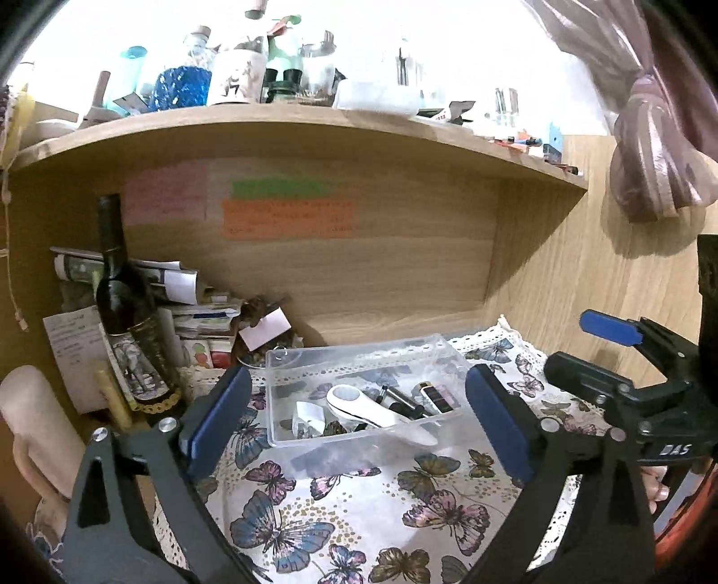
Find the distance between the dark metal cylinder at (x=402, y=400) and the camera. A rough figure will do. 35 centimetres.
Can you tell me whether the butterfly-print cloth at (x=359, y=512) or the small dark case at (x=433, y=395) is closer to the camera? The butterfly-print cloth.
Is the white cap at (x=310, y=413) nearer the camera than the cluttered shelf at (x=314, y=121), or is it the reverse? The cluttered shelf.
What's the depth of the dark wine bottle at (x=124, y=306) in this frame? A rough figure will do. 20 centimetres.
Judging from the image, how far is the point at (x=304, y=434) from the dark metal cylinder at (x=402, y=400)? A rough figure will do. 14 centimetres.
